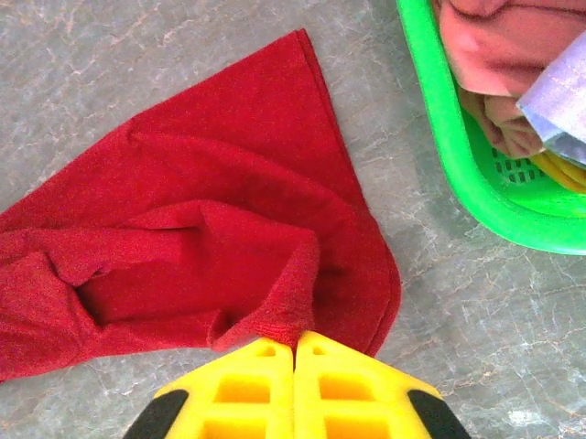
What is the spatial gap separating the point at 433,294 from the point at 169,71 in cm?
33.0

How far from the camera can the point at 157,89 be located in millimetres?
370

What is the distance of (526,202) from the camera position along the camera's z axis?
0.262 m

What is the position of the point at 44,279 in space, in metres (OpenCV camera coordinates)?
(-0.255, 0.064, 0.358)

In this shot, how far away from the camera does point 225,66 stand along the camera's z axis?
0.348m

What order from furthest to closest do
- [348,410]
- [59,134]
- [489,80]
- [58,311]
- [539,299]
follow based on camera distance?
1. [59,134]
2. [58,311]
3. [539,299]
4. [489,80]
5. [348,410]

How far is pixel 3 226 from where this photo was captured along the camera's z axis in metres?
0.408

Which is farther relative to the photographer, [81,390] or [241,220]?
[81,390]

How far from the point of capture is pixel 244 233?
0.303m

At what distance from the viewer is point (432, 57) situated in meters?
0.200

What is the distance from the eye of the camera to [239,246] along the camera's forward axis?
312mm

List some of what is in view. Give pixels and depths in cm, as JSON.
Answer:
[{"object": "red shirt", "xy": [202, 238], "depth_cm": 32.6}]

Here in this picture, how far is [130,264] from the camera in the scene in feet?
1.137

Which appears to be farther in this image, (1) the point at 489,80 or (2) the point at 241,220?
(2) the point at 241,220

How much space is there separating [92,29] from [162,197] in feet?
0.743

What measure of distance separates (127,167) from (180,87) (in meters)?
0.098

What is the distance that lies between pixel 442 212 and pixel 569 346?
0.128 meters

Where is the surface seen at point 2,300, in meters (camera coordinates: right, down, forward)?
(-0.314, 0.090, 0.378)
